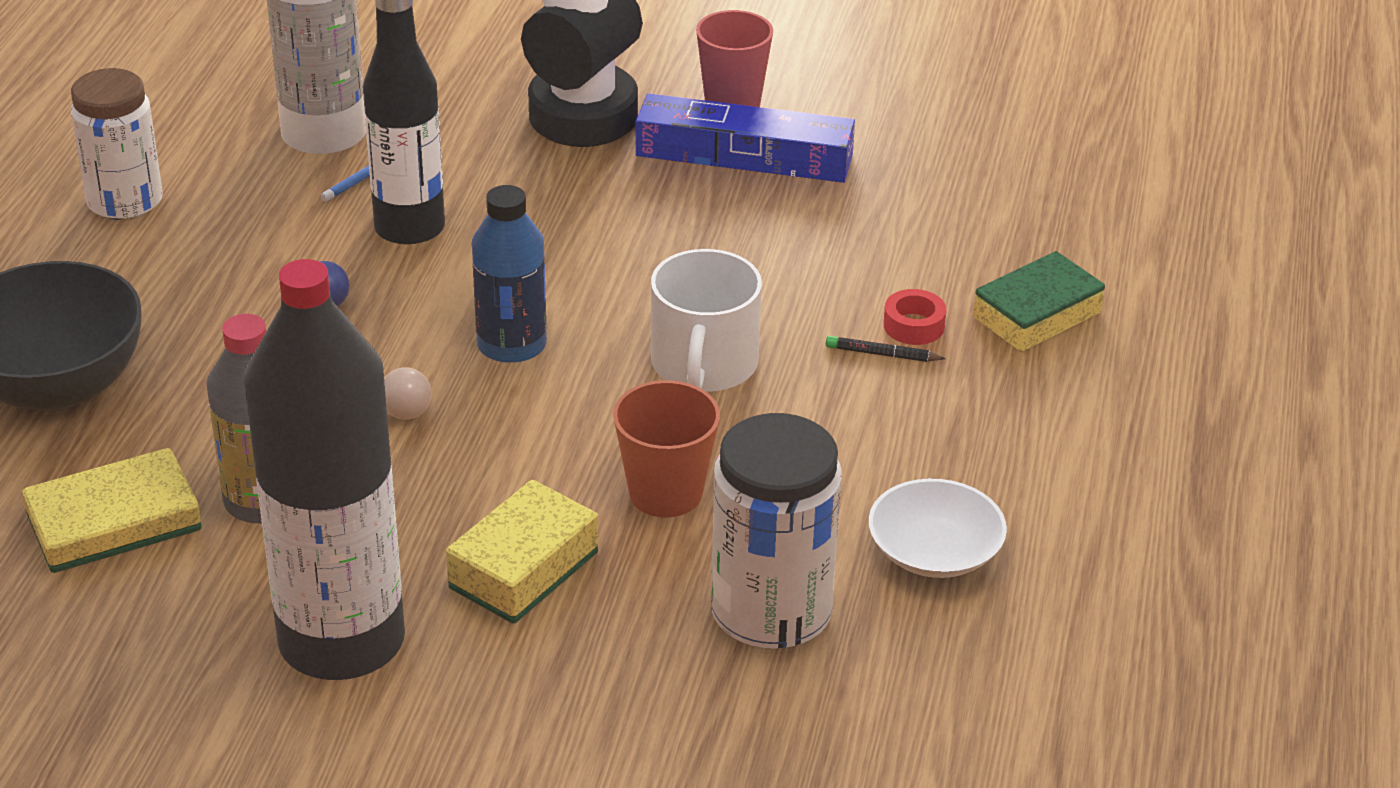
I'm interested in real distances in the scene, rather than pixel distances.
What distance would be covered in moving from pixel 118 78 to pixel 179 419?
1.090ft

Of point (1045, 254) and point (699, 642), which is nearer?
point (699, 642)

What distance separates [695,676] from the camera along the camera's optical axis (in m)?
1.701

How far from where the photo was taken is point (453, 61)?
2310 millimetres

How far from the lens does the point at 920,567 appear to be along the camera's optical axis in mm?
1749

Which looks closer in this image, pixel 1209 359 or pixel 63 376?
pixel 63 376

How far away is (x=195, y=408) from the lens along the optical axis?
1.914m

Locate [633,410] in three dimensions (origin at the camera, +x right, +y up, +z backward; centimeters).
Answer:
(-4.9, -1.2, -182.6)

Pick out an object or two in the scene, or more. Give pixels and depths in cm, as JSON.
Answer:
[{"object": "mug", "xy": [701, 336], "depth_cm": 188.7}, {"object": "bottle", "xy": [509, 279], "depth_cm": 191.2}]

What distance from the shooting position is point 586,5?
213.9 centimetres

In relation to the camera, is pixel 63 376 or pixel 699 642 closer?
pixel 699 642

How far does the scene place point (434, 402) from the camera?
192.4cm

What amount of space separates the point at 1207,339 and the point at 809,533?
50.1cm

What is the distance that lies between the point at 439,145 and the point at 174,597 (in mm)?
485

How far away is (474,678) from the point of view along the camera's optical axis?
169.6 centimetres

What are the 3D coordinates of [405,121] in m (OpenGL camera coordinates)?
(-0.238, 0.220, -2.009)

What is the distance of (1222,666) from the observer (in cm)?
171.7

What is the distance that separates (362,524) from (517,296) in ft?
1.167
